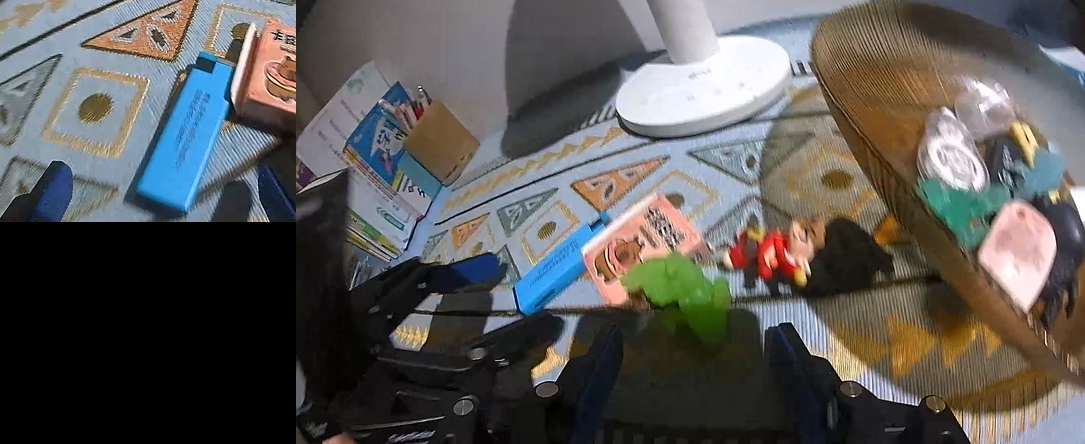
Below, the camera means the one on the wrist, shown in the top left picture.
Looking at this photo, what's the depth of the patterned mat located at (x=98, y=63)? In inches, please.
6.4 inches
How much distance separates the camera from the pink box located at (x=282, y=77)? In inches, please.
5.3 inches
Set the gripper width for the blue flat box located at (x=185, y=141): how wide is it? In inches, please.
0.9 inches
